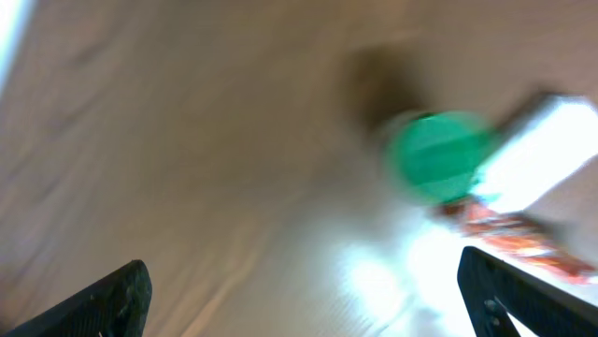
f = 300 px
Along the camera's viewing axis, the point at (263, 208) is 33.2 centimetres out.
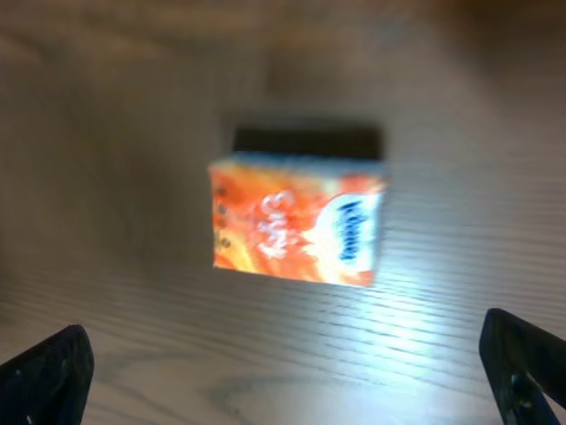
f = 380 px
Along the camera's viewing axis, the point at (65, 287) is 26.2 centimetres out.
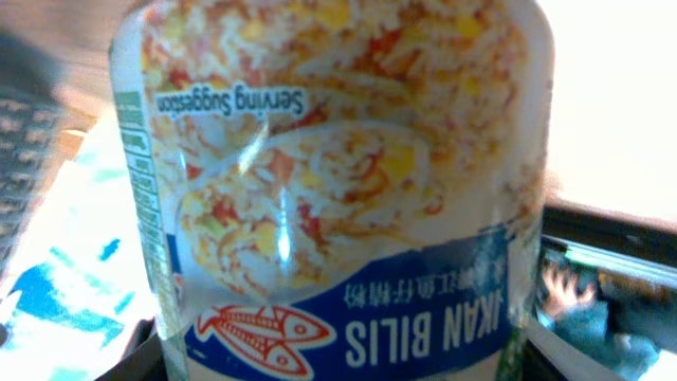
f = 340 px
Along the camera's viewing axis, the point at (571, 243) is 22.4 centimetres out.
